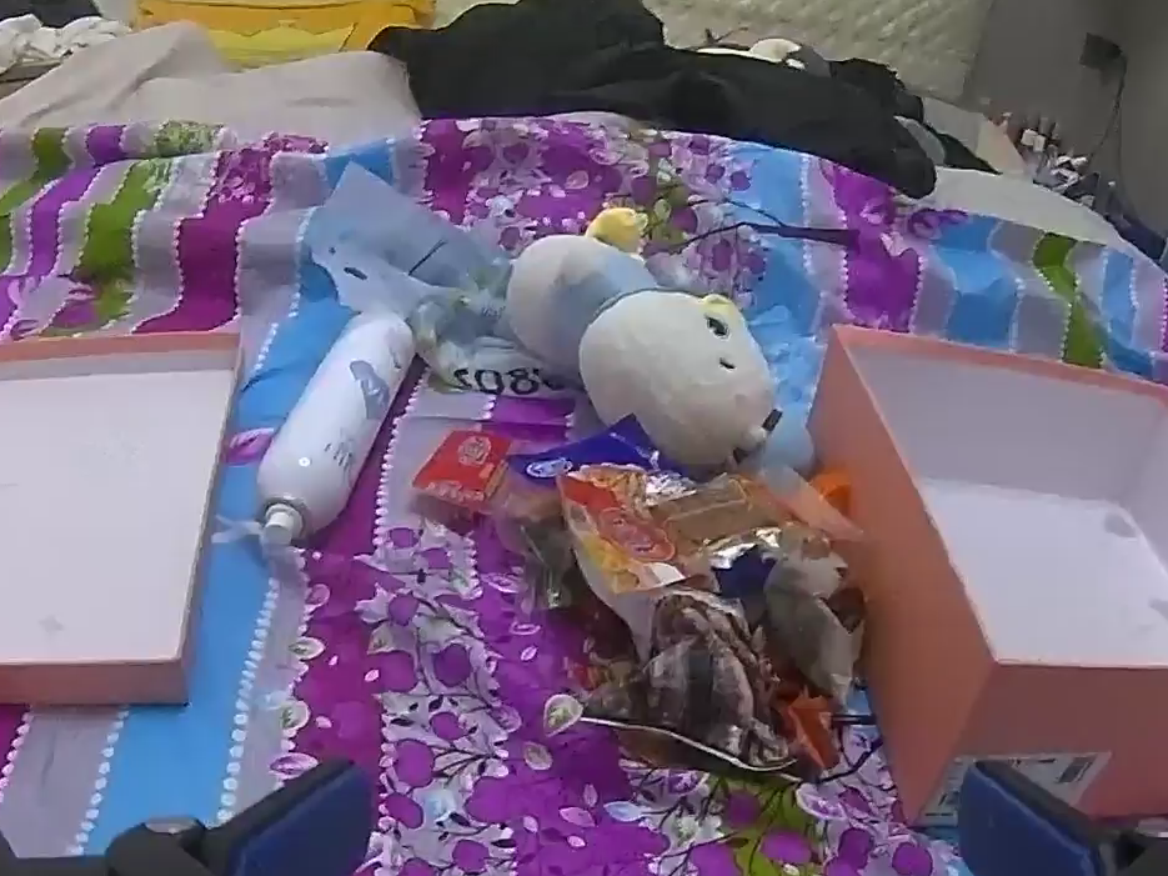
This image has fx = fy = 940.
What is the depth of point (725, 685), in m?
0.435
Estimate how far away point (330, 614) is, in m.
0.495
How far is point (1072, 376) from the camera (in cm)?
68.3
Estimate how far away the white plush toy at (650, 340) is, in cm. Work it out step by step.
Physical size ≈ 10.0 cm
Edge pixels: (591, 403), (692, 296)
Apparent size = sqrt((692 - 591)^2 + (403 - 296)^2) = 147 px
Distance = focal length * physical size / apparent size = 940 * 10.0 / 147 = 63.9 cm
